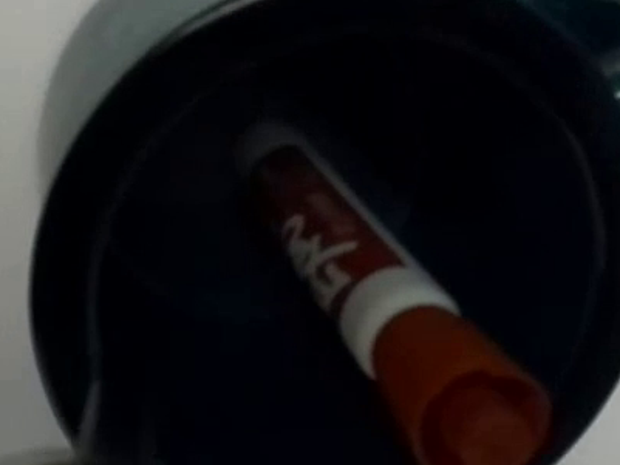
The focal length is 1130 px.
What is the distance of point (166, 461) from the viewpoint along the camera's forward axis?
0.187 meters

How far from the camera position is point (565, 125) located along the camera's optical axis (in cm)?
18.1

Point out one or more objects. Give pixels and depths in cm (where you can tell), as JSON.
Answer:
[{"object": "dark green-black mug cup", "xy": [166, 6]}, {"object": "marker", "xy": [388, 300], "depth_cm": 16.9}]

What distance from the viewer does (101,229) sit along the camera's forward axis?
170 millimetres

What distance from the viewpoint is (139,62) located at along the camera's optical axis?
0.164m

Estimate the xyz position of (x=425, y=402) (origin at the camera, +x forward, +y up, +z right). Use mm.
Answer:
(146, -22, 15)

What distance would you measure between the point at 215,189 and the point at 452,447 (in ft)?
0.390

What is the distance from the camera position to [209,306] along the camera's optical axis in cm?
25.7

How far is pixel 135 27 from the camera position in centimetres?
18.7

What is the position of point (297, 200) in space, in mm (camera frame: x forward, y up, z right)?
(209, 6, -3)

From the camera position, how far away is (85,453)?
128mm

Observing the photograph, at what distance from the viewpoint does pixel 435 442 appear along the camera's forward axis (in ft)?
0.488
